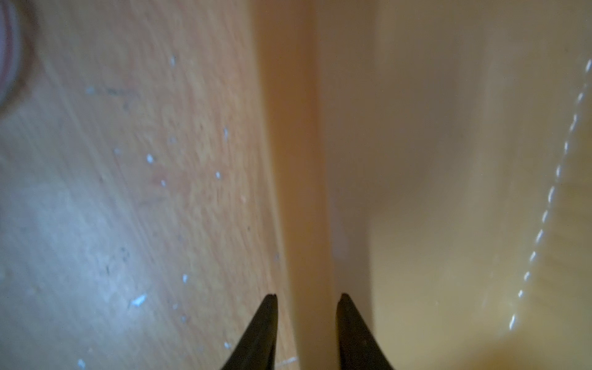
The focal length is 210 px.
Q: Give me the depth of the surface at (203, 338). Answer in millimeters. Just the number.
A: 116
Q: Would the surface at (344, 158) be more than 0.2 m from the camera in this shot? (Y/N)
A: N
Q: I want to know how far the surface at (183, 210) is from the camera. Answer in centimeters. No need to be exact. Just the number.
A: 9
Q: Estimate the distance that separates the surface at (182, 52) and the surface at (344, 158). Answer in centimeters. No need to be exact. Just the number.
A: 8
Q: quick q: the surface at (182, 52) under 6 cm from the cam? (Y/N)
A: N
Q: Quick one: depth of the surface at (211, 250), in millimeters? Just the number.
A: 103
